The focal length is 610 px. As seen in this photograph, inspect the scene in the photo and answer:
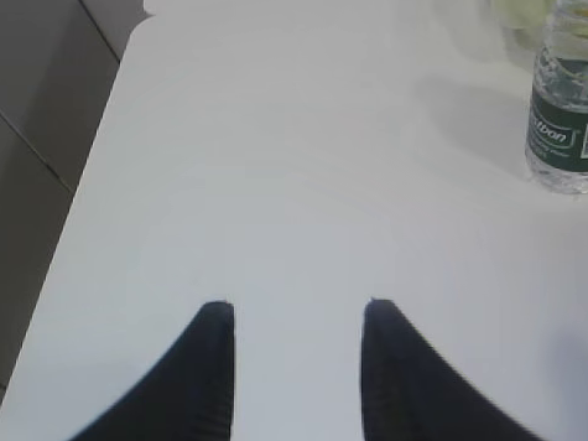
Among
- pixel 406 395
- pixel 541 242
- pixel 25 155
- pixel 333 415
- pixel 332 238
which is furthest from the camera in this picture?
pixel 25 155

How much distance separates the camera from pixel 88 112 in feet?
4.486

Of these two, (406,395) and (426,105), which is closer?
(406,395)

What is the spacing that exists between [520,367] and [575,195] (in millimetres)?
127

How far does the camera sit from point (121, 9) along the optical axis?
4.592ft

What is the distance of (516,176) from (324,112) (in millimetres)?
163

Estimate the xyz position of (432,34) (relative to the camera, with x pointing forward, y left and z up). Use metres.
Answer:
(0.530, -0.122, 0.164)

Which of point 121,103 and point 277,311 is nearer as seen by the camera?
point 277,311

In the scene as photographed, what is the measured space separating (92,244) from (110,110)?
0.153m

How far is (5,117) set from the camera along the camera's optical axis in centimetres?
106.5

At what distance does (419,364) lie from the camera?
0.307 feet

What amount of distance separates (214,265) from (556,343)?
9.00 inches

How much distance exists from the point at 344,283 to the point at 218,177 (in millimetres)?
147

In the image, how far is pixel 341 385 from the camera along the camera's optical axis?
37.6 centimetres

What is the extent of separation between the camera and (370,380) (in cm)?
10.8

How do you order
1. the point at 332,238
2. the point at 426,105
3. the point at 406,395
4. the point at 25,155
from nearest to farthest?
the point at 406,395
the point at 332,238
the point at 426,105
the point at 25,155

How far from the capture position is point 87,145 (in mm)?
1346

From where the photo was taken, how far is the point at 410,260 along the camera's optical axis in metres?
0.411

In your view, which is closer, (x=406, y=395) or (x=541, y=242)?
(x=406, y=395)

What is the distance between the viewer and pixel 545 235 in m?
0.399

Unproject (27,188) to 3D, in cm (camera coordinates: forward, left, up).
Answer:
(111.3, 48.7, 5.8)

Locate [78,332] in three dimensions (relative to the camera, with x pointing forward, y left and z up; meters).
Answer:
(0.442, 0.154, -0.080)

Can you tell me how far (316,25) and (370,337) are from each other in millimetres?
512
